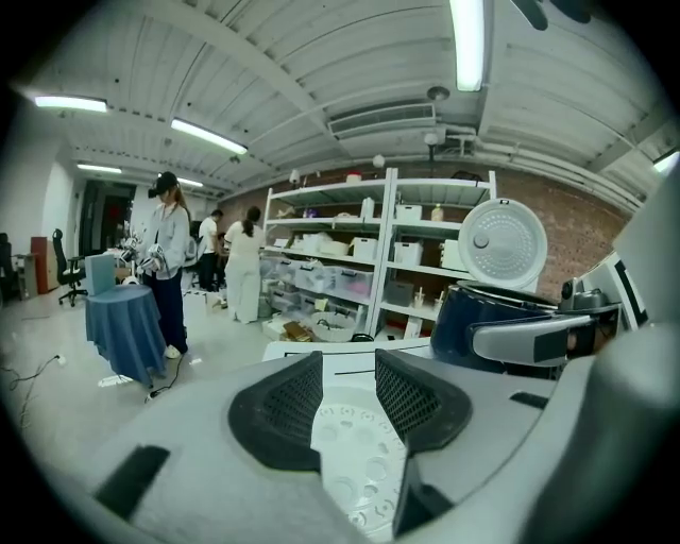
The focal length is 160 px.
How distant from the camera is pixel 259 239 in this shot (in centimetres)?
189.1

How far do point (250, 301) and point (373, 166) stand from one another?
258.1 centimetres

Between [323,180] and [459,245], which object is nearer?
[459,245]

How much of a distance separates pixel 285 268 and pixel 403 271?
152.9cm

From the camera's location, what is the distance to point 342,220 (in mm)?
1732

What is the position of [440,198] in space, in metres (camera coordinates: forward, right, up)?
(1.613, 1.082, 0.857)

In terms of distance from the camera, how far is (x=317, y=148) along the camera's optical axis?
7.845 feet

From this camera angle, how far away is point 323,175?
2580 mm

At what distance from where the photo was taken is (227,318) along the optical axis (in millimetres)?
1830

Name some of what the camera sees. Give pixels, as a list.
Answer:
- tray (356,456)

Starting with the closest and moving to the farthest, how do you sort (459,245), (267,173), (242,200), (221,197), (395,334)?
(459,245)
(395,334)
(267,173)
(242,200)
(221,197)

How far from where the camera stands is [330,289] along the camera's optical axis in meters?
1.799

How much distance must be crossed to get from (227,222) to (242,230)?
141.35 inches

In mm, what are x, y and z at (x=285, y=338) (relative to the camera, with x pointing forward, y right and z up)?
(1517, -626, -678)

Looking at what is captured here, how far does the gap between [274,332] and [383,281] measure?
49.77 inches

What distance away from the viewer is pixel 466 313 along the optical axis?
0.217 m

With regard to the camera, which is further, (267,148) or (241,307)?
(267,148)

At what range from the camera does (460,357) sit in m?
0.208
